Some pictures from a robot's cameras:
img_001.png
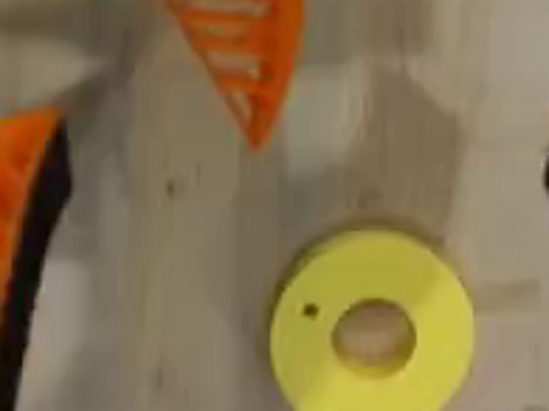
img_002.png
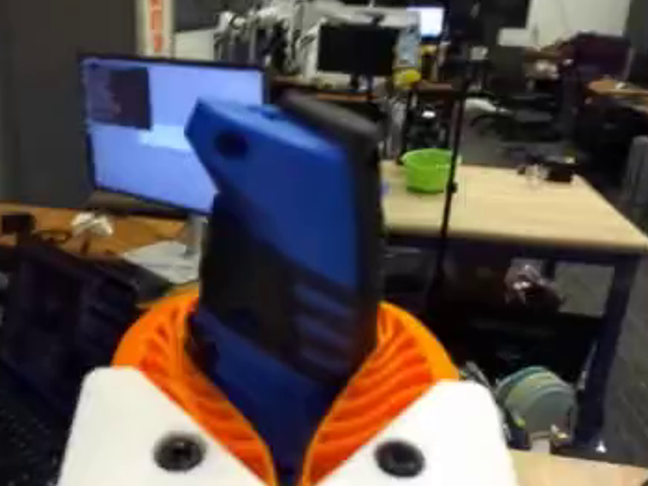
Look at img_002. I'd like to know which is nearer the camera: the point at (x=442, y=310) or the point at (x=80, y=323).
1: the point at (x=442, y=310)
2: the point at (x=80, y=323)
2: the point at (x=80, y=323)

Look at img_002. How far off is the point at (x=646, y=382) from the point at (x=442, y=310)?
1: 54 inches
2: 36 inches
1: 54 inches

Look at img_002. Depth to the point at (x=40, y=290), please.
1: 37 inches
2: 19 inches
1: 37 inches

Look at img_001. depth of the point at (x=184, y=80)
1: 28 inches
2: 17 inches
2: 17 inches

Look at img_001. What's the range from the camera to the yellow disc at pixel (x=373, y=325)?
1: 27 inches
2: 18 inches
2: 18 inches

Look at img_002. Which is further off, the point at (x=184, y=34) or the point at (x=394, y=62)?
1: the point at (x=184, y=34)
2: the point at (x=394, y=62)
2: the point at (x=394, y=62)

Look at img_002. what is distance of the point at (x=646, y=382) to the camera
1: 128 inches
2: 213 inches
1: 128 inches

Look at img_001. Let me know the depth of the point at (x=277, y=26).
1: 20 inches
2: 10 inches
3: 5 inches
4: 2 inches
2: 10 inches

